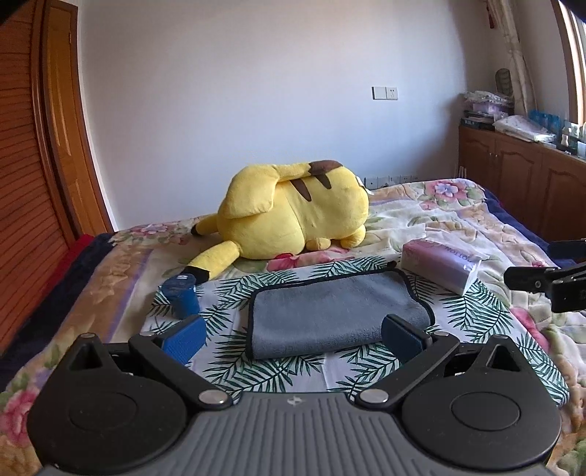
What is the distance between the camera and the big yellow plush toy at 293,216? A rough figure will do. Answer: Maybe 0.63 meters.
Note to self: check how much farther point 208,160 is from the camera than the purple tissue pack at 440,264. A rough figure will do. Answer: by 1.03 meters
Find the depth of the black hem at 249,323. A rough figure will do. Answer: 0.42 meters, roughly.
